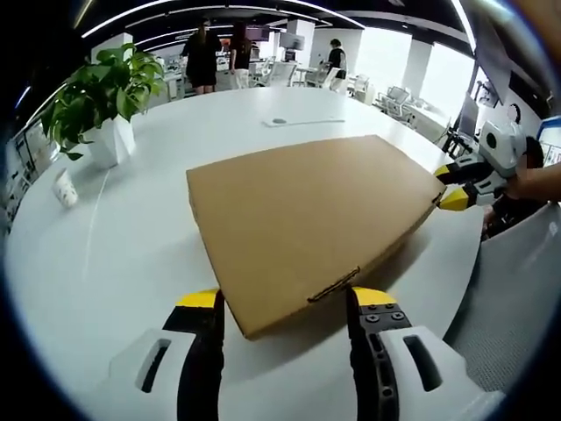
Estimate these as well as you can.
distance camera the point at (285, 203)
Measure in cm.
Roughly 13.9cm.
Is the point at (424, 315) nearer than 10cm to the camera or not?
no
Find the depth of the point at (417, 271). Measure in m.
Around 0.207m.
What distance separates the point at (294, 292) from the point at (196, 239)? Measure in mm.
About 174mm apart.
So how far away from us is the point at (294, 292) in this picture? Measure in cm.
The depth is 9.2cm.
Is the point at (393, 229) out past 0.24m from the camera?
no
